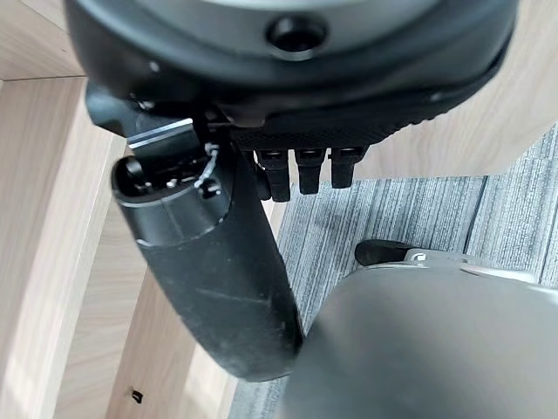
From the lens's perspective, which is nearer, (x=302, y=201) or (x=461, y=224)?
(x=461, y=224)

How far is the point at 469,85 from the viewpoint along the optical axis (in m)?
0.051

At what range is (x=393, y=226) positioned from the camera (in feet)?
1.836

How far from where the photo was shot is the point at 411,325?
11.6 centimetres

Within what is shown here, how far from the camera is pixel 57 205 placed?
0.303 meters

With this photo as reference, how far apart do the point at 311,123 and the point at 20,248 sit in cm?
42.4

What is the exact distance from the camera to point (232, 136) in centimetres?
6.9

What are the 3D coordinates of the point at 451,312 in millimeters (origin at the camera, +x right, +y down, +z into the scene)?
(80, 44, 121)

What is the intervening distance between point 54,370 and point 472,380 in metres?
0.386

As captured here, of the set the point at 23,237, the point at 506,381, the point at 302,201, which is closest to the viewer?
the point at 506,381

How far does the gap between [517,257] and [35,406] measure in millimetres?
744

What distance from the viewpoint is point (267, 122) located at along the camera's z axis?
0.063m

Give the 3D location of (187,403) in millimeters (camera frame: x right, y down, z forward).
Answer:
(-206, 421, 594)

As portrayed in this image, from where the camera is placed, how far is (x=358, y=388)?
0.095m

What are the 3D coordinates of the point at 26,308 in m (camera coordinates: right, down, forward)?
(-0.297, 0.108, 0.307)

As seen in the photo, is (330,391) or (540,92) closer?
(330,391)

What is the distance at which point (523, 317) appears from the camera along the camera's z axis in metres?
0.127

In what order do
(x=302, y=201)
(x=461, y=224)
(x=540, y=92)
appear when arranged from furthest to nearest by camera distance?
(x=302, y=201) > (x=461, y=224) > (x=540, y=92)

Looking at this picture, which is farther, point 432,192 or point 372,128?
point 432,192

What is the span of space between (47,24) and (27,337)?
1.071 ft

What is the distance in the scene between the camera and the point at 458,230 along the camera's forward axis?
51.4 centimetres

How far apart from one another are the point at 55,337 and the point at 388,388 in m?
0.348

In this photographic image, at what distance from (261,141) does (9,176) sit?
444 millimetres
